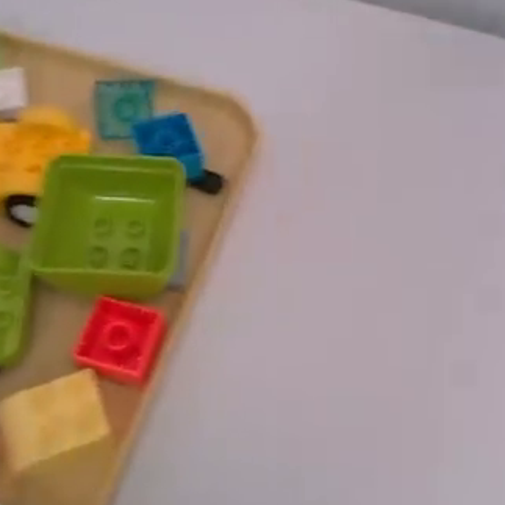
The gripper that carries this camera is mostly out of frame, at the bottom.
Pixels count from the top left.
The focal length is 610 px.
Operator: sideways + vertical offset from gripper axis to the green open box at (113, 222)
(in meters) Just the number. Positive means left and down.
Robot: 0.076, 0.040
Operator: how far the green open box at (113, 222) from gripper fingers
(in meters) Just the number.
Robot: 0.229
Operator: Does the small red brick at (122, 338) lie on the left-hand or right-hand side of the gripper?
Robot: left
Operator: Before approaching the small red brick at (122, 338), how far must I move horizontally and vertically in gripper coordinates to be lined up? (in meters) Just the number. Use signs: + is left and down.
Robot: 0.066, 0.079
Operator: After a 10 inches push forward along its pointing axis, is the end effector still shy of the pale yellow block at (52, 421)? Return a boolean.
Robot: False
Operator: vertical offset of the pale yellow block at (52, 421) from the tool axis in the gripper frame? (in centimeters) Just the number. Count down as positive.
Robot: 9.7
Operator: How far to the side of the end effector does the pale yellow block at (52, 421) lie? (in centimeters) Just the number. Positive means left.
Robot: 9.0
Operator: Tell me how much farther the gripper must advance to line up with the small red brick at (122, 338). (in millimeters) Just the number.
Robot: 167
